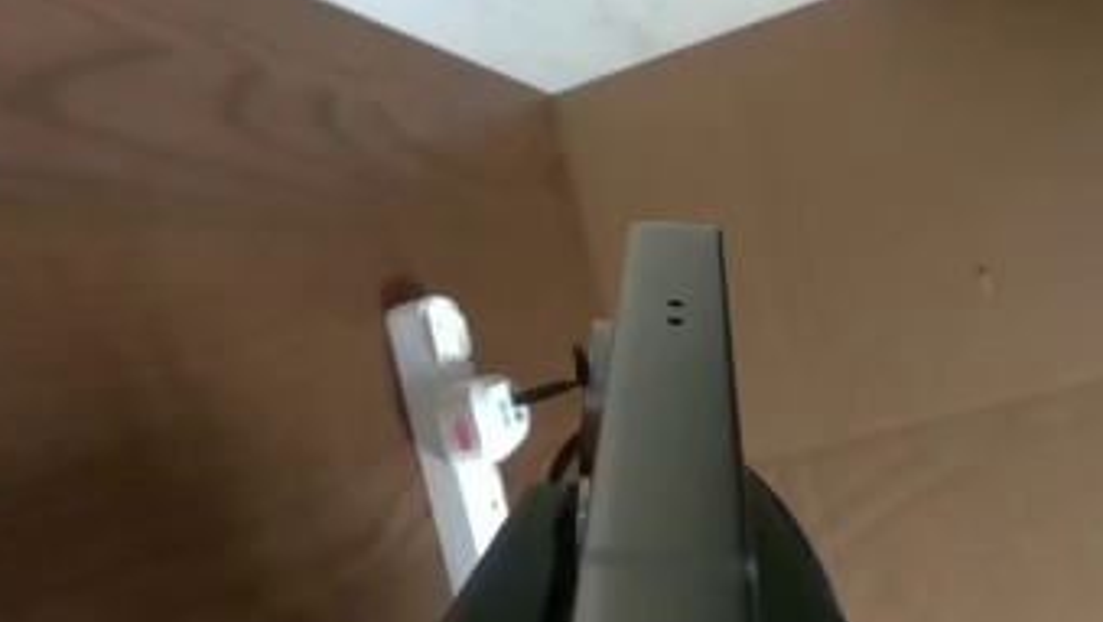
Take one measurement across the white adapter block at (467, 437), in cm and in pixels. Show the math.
True size ≈ 6.8 cm
Endpoints: (419, 449), (530, 422)
Size in the image = √((530 − 419)² + (449 − 422)²) = 114 px
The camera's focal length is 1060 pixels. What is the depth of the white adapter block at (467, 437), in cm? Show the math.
Distance from the camera = focal length × true size ÷ size in the image = 1060 × 6.8 ÷ 114 = 63.2 cm
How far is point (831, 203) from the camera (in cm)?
100.3
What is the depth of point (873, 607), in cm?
94.9
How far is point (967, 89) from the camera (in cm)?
97.0
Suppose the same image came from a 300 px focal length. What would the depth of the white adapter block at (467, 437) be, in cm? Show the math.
Distance from the camera = focal length × true size ÷ size in the image = 300 × 6.8 ÷ 114 = 17.9 cm
